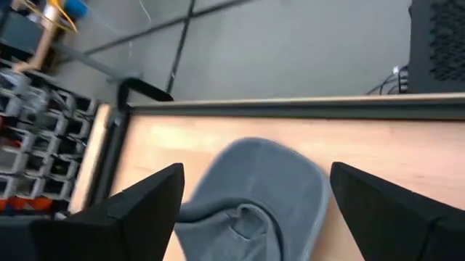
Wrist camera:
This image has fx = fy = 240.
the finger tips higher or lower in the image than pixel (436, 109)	lower
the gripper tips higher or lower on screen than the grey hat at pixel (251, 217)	higher
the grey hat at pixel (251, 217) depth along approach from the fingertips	14.8 cm
